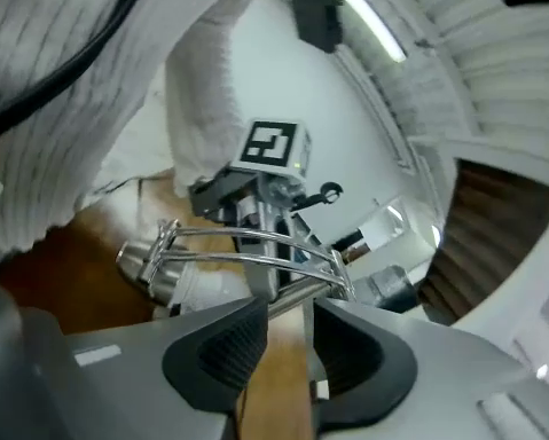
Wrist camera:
How far does point 302,312 lie from the point of view of this shot in m?
=> 0.5
Give me the depth of point 407,243. In m, please.
=> 2.8
Compare point 261,164 with point 402,270: which one is closer to the camera?
=> point 261,164
What is the distance between the camera and point 338,107 in m?
=> 2.3
Camera-to-point 412,205 range in m?
=> 2.9
Point 312,81: more than 0.9 m from the lens or not? Reply YES or NO.
=> YES
Judging from the image, how far is point 402,270 from point 338,107 in m?
=> 2.5
